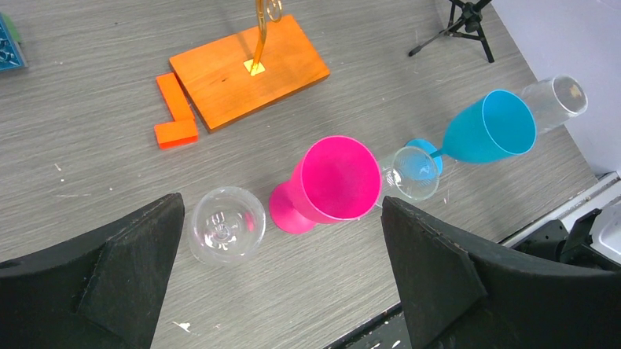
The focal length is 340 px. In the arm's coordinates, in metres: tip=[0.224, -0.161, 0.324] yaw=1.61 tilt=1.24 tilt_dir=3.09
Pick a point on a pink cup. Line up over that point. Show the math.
Pink cup: pixel (336, 180)
Where the gripper would land: (237, 243)
Error right in the image ≈ 0.119 m
Error up in the image ≈ 0.082 m
Image right, in the arm's axes = (cos(yaw), sin(yaw)) = (cos(1.61), sin(1.61)) = (-0.039, 0.999)
Image up, in the arm's axes = (-sin(yaw), cos(yaw)) = (-0.999, -0.039)
Move = error right × image right + error up × image up = 0.119 × (-0.039, 0.999) + 0.082 × (-0.999, -0.039) = (-0.087, 0.116) m
New position = tip + move = (0.224, -0.161) + (-0.087, 0.116) = (0.137, -0.045) m
Distance to move = √((-0.087)² + 0.116²) = 0.145 m
Already lined up (within 0.02 m)? 0.145 ≥ 0.02, so no
